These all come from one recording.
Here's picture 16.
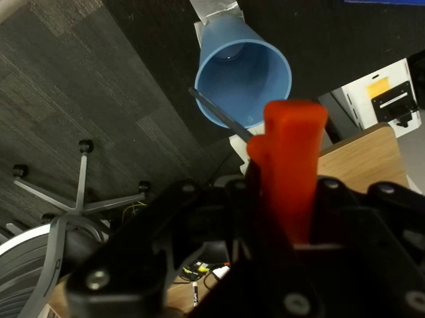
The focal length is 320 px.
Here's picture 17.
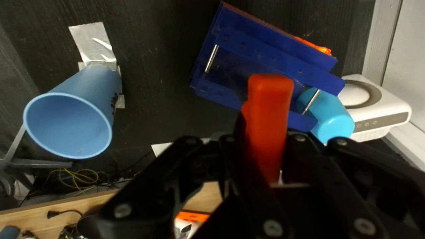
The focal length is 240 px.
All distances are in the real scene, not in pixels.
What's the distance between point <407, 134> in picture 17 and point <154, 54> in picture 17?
~1.66 m

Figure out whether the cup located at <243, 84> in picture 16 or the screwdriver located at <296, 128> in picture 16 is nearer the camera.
It's the screwdriver.

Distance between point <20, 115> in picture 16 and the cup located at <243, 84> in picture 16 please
Somewhere around 1.44 m.

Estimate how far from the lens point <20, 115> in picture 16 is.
I'd estimate 1.47 m.

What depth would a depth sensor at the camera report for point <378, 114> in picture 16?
About 1.44 m.

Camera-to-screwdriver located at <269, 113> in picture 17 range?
The camera is 0.12 m from the screwdriver located at <269, 113> in picture 17.

